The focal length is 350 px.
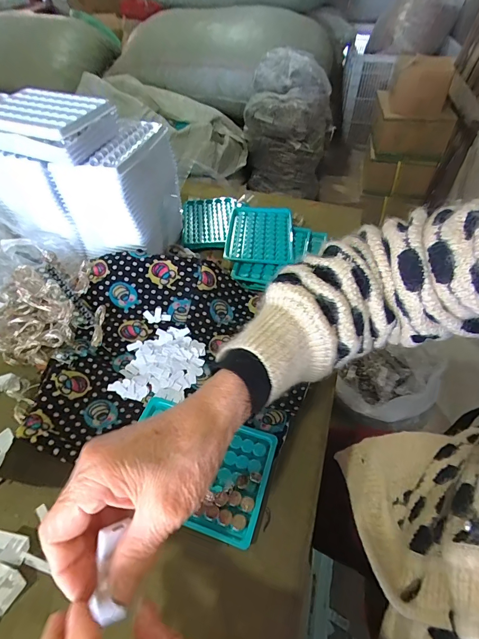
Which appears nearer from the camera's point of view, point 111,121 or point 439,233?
point 439,233

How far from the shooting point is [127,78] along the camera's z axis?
1.686 m

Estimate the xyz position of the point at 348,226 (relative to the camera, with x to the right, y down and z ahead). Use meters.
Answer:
(0.195, -0.166, 0.624)

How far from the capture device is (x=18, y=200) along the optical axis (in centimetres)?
42.2

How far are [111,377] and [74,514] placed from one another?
0.202 metres

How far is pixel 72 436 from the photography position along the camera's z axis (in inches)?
13.09

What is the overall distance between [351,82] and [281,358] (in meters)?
2.765

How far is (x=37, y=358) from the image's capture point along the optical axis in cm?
37.4

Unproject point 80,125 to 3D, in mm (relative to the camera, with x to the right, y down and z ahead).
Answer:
(-165, -201, 361)

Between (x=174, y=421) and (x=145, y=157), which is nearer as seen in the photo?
(x=174, y=421)

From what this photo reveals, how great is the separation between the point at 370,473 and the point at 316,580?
1.582 ft

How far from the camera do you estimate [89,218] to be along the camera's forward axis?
1.377ft

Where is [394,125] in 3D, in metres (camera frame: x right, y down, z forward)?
(0.663, -0.831, 1.496)

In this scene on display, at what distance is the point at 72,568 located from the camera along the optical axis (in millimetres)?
184

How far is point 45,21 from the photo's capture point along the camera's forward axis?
1830 millimetres

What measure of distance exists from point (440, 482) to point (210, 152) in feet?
5.294

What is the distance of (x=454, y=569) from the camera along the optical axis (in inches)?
8.96

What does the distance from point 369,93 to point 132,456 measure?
2.850 m

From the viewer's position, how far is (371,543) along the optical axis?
1.143ft

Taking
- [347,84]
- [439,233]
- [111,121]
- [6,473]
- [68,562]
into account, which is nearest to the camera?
[68,562]

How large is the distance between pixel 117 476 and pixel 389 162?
5.983ft

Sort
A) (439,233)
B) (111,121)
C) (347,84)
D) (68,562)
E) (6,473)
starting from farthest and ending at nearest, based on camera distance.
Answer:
(347,84)
(111,121)
(6,473)
(439,233)
(68,562)

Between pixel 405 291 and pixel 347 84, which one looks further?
pixel 347 84
